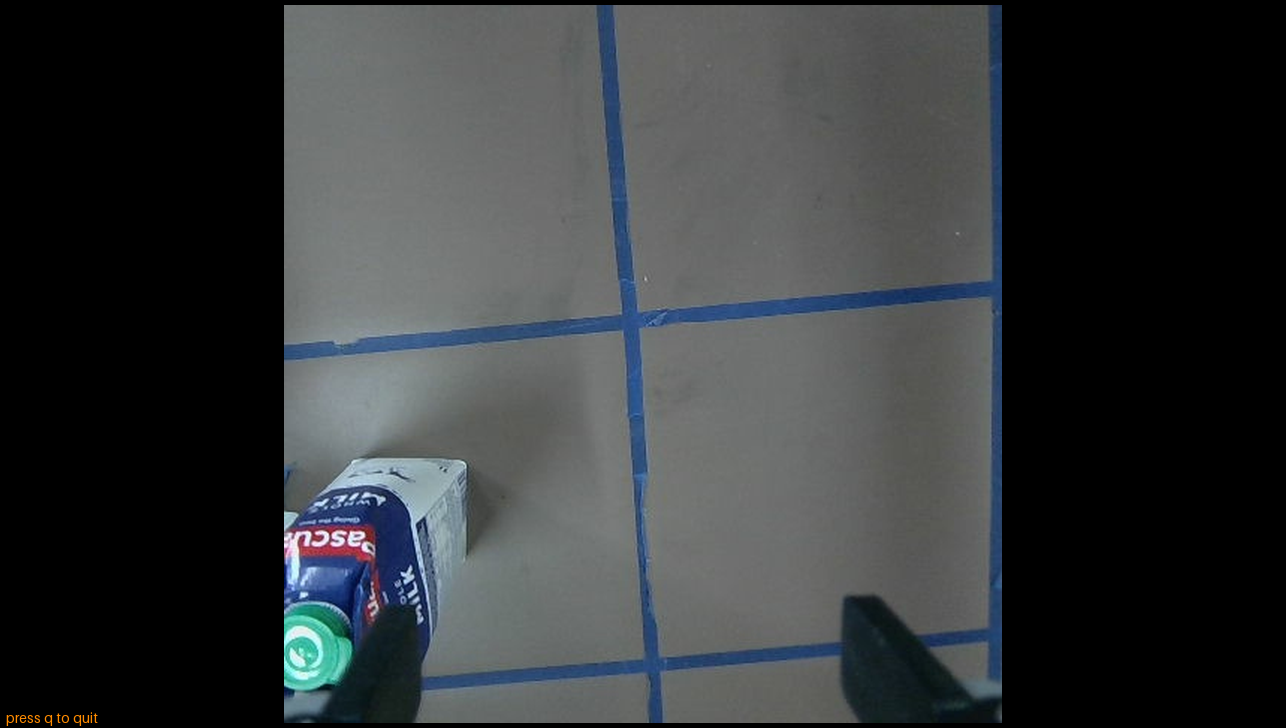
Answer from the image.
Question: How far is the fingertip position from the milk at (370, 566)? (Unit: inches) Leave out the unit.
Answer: 6.5

